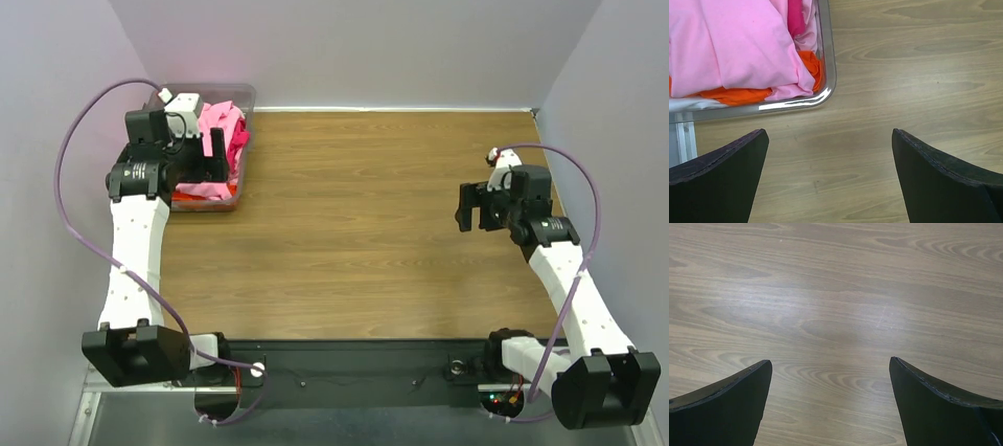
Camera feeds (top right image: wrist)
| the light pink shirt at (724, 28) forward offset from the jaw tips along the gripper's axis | 0.178 m |
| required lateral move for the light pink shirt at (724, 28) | left |
